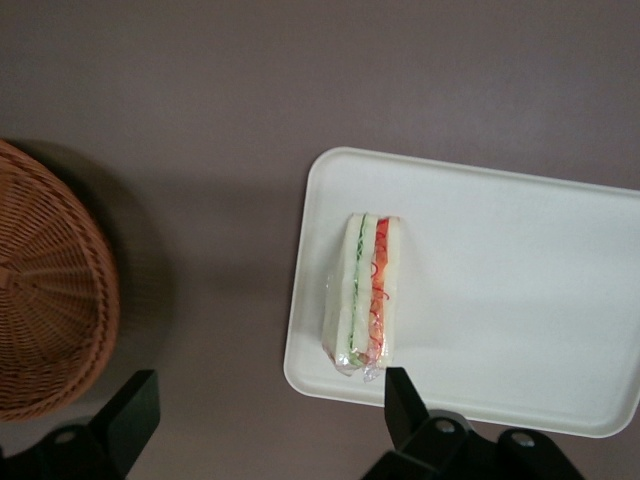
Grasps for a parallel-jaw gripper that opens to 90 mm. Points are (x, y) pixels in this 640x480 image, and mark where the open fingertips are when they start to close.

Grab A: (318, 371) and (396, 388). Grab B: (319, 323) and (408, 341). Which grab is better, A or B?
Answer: B

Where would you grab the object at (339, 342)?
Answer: [[321, 315], [410, 333]]

